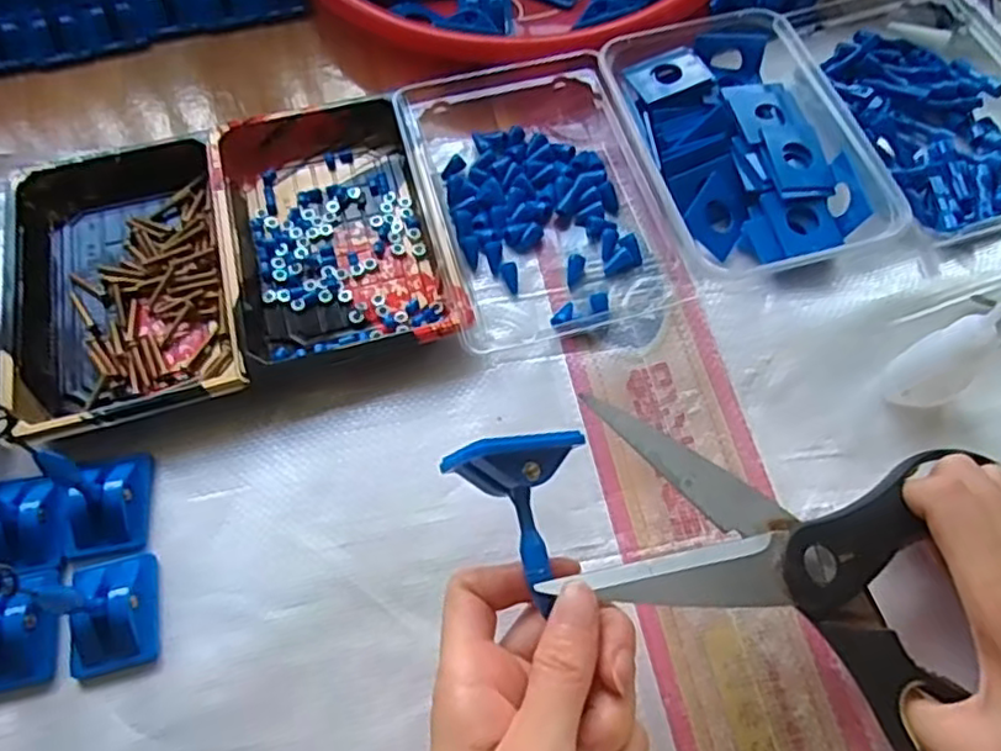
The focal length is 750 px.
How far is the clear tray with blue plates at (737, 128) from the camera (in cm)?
40.7
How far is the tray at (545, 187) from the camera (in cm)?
40.3
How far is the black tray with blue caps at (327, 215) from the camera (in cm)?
39.2
